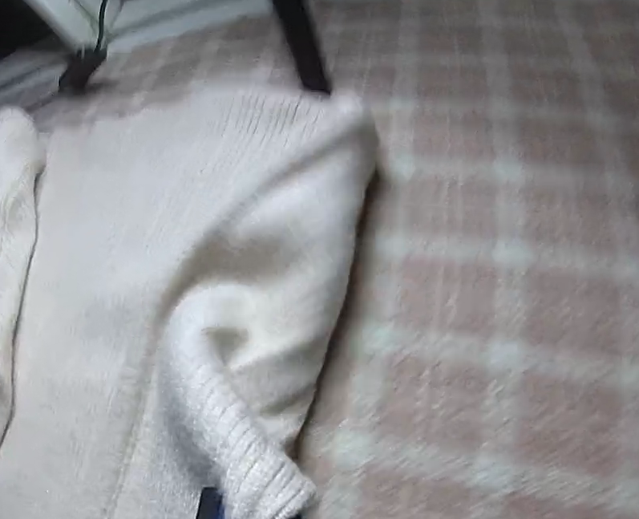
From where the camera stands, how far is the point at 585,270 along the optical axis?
16.2 centimetres

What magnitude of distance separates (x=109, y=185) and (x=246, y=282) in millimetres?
131

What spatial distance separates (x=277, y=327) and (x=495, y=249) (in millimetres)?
86

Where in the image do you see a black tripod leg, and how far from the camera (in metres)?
(291, 0), 0.217 metres

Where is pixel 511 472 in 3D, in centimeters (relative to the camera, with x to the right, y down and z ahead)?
(6.2, 6.3, 13.6)

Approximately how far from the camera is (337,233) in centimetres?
18.1

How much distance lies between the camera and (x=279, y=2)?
0.22 metres

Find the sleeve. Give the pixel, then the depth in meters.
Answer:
[288, 288], 0.178 meters

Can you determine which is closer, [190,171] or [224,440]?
[224,440]

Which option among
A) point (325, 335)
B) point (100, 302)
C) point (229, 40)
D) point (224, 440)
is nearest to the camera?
point (224, 440)

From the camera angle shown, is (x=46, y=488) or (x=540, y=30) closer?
(x=46, y=488)

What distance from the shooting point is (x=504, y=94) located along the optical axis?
0.22 metres

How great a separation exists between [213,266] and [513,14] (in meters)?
0.22

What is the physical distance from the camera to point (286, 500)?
0.356 ft

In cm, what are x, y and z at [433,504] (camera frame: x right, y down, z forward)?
(3.8, 7.4, 13.8)

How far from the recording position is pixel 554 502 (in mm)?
127

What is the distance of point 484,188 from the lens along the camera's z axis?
0.19 meters

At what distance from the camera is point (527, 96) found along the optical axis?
21.1cm

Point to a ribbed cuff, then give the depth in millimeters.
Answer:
(270, 488), 110 millimeters

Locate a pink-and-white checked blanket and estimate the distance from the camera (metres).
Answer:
(608, 335), 0.148 metres

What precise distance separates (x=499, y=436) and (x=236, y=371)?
8.9 centimetres

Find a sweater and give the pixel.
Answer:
[118,288]
